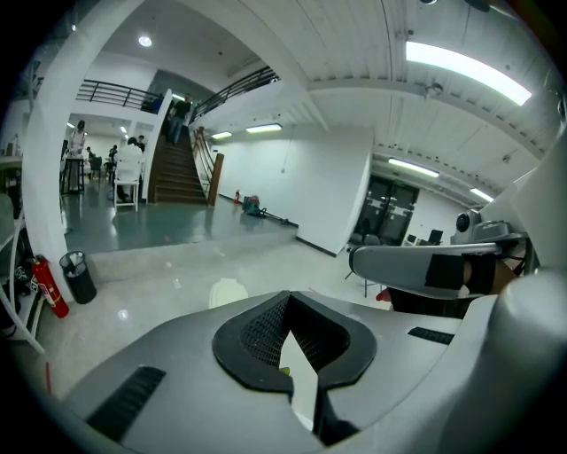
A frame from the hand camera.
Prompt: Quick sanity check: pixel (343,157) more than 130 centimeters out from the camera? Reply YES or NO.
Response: YES

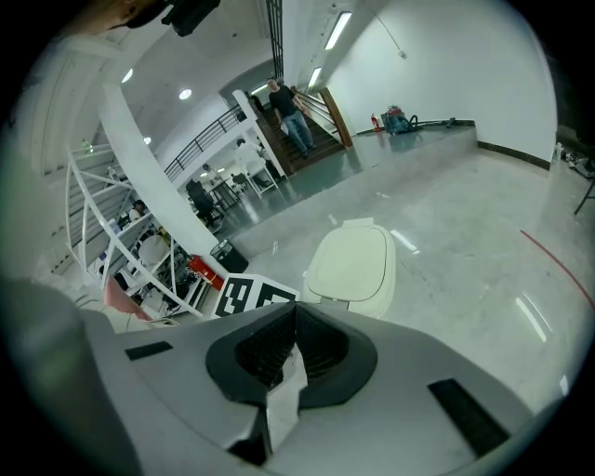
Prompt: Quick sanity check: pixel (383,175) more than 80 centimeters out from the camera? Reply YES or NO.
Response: YES

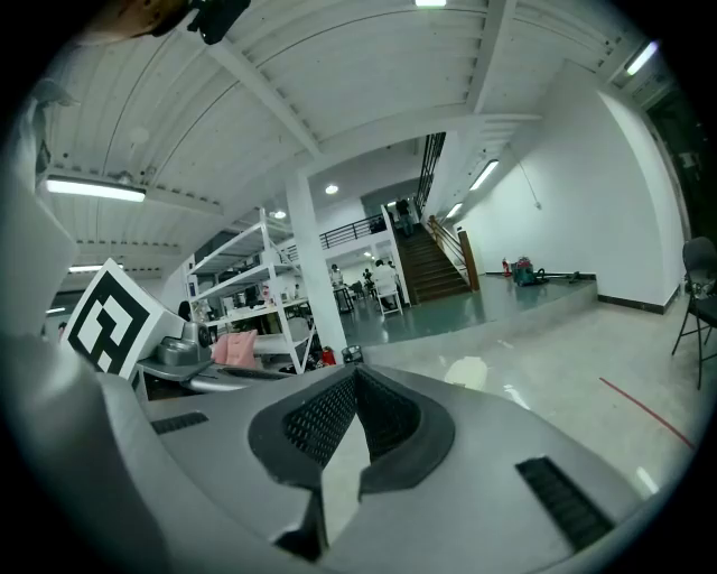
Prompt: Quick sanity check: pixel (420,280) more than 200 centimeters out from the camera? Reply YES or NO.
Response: YES

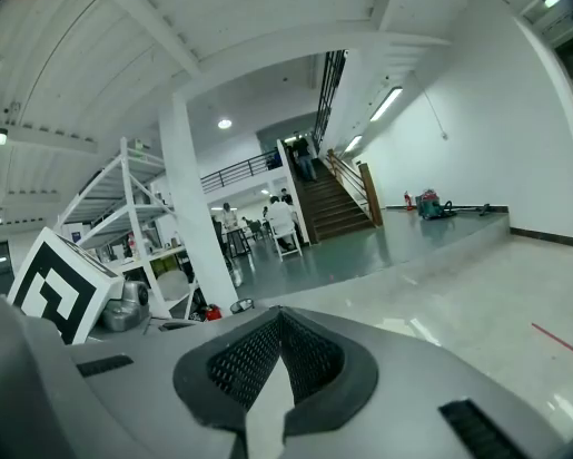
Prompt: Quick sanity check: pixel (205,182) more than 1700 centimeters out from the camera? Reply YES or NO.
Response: NO

